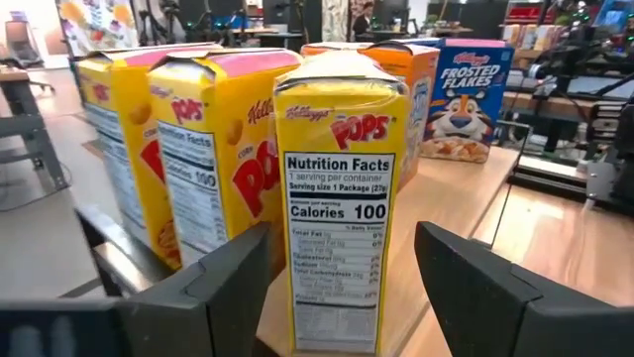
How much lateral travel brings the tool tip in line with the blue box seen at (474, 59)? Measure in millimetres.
143 mm right

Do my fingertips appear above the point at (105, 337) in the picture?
yes

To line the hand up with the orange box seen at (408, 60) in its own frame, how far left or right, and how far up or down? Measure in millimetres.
54 mm right; 58 mm up

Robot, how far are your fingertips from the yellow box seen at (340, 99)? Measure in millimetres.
46 mm

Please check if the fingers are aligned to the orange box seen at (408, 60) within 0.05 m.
no

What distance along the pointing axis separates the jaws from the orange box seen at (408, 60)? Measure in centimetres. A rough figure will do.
15 cm

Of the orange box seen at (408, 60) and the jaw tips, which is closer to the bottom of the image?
the jaw tips

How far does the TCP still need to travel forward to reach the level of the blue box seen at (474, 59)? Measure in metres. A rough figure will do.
0.24 m

